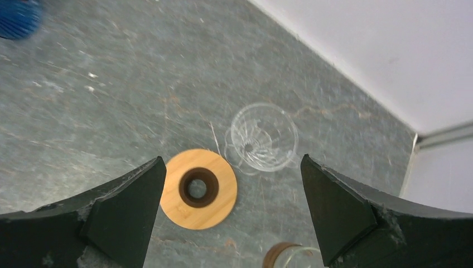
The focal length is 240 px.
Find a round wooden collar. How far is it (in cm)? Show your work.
Location: (196, 213)
Edges: (193, 229), (206, 150)
Size in pixels = sqrt((206 - 193)**2 + (229 - 150)**2) = 80 px
Actual size ~ 11.8 cm
Distance from the camera = focal length * actual size / size in pixels = 240 * 11.8 / 80 = 35.4 cm
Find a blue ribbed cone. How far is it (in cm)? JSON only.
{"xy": [17, 13], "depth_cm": 37.3}
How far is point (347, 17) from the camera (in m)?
0.474
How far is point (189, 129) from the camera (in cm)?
41.3
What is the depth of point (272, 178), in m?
0.429
